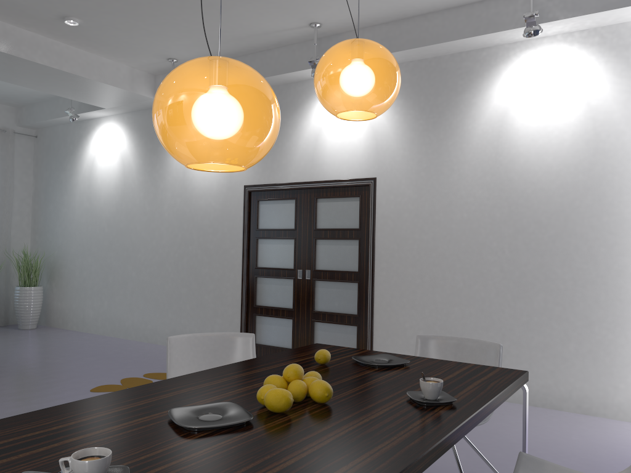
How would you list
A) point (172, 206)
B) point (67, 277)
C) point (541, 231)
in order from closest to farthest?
point (541, 231) → point (172, 206) → point (67, 277)

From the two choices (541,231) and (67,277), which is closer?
(541,231)

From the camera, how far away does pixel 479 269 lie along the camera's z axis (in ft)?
16.4

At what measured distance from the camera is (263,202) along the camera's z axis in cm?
643

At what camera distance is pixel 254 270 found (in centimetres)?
645

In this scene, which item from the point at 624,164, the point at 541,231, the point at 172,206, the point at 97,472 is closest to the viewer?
the point at 97,472

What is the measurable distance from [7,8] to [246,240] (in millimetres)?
3303

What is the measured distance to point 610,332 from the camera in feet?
14.4

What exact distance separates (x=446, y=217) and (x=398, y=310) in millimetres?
1024

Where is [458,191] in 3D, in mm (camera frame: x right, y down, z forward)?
(1337, -419, 5121)

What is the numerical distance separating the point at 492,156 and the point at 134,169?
4.96m

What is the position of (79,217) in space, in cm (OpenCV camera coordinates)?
(-358, -29, 831)

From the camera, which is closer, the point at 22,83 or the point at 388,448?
the point at 388,448

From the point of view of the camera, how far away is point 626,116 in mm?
4387

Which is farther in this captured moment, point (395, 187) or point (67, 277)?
point (67, 277)

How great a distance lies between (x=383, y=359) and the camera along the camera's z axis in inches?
101

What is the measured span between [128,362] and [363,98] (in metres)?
5.00

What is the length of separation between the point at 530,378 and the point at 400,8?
3.47 meters

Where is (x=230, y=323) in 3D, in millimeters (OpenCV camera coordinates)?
(-1031, 1053, 6600)

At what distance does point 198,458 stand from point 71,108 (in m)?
7.21

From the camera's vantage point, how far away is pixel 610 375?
4390mm

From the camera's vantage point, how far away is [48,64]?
19.1ft

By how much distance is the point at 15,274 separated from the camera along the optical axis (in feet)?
29.0
